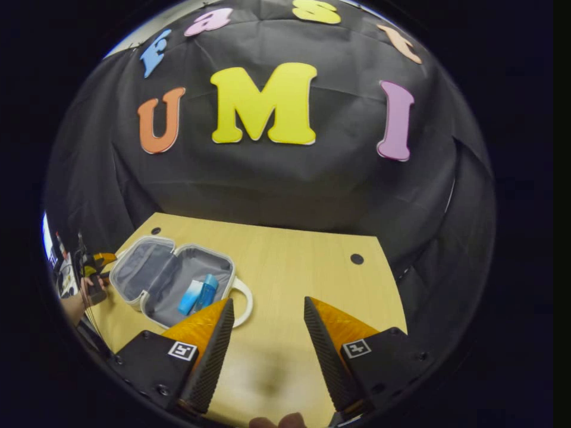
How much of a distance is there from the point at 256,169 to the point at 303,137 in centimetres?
21.3

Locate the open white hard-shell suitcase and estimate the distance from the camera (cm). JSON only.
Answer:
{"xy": [166, 282], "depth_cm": 44.3}

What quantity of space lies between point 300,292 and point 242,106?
2.313ft

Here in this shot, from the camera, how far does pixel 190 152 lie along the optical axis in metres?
0.69

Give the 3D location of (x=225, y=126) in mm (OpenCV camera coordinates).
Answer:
(-204, -363, 619)

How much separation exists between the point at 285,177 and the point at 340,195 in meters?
0.21

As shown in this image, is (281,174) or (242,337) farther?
(281,174)

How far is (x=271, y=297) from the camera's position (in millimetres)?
494

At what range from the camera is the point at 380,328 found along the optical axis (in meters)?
0.40

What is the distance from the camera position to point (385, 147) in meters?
0.57

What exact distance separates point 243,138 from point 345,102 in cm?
37.4

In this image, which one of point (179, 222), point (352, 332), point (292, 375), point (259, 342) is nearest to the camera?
point (352, 332)

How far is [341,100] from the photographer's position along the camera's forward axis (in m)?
0.51

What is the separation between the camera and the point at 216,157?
0.69 metres

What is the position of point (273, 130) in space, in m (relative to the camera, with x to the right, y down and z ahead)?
(-0.033, -0.320, 0.604)

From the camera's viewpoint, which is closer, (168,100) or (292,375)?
(292,375)

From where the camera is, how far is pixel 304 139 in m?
0.60

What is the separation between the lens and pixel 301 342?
36.9 cm
